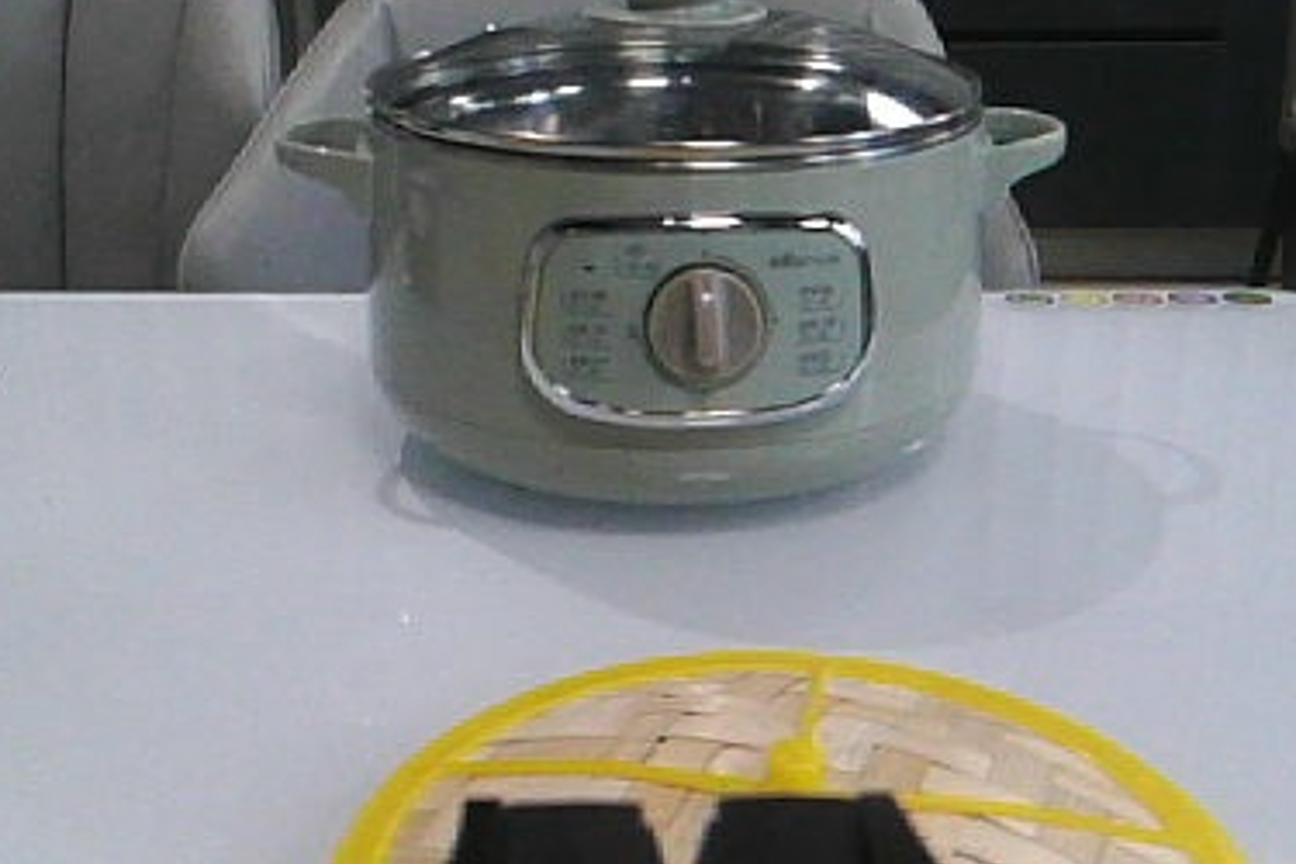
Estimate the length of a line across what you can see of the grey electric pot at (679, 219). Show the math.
Real span ≈ 25.1 cm
Edges: (372, 81), (954, 399)
Apparent span = √((954 - 372)² + (399 - 81)²) = 663 px
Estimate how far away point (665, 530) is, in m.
0.62
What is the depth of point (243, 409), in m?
0.72
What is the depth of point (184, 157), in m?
1.39
